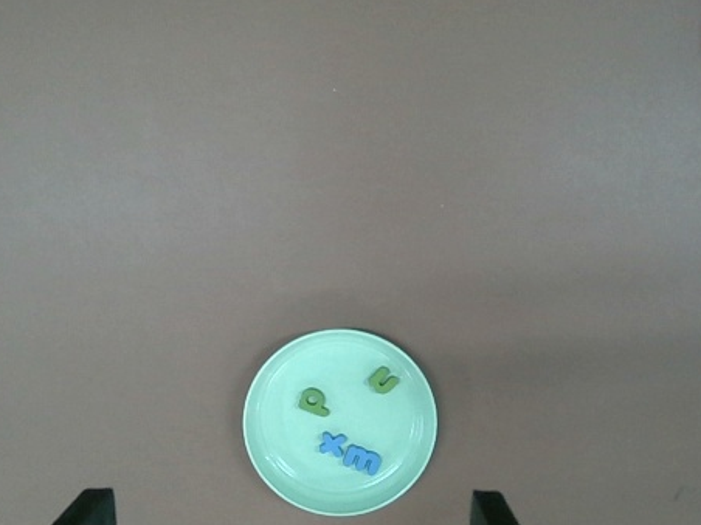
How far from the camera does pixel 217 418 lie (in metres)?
0.632

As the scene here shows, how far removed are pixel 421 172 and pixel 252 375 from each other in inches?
10.86

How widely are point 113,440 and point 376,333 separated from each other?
306 mm

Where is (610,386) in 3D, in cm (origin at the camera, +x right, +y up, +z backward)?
(27.7, -13.3, -64.3)

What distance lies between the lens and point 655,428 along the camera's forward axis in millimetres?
647

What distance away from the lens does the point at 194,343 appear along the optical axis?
0.627 metres

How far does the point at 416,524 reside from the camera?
645 millimetres

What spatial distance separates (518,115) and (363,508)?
0.438m

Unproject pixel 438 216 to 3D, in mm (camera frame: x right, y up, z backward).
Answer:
(90, 47, -627)

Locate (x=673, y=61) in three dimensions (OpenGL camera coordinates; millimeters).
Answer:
(326, 203, -626)

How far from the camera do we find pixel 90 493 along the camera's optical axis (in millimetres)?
138

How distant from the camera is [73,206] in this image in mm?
615

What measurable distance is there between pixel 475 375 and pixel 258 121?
348 millimetres

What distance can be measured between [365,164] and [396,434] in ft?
0.935

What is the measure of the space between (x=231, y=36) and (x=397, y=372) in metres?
0.381

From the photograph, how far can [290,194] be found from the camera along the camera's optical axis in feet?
2.038

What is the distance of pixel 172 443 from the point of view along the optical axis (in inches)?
24.89

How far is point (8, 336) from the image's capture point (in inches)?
24.40
